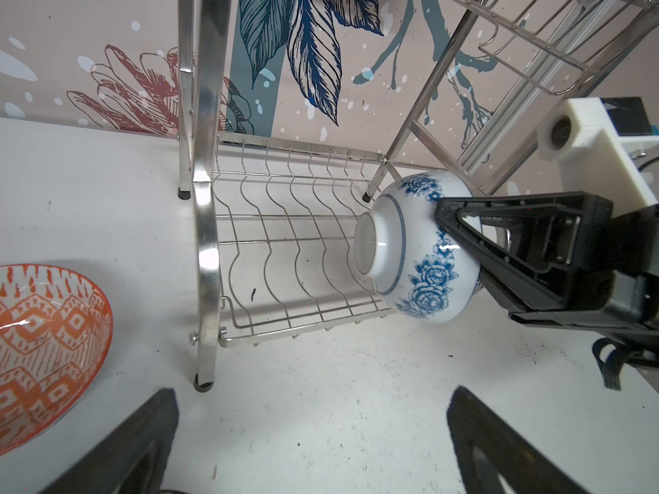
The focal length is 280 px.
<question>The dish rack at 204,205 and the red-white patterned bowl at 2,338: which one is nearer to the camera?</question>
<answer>The dish rack is the nearer one.</answer>
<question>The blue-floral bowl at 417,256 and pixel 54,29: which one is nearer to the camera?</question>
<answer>The blue-floral bowl at 417,256 is the nearer one.</answer>
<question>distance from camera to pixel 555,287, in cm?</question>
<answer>Roughly 16.1 cm from the viewpoint.</answer>
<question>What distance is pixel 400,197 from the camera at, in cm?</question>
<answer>20.6 cm, roughly.</answer>
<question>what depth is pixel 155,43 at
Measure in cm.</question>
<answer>That's 37.1 cm.</answer>
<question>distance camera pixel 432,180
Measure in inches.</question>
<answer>The camera is 8.1 in from pixel 432,180.</answer>
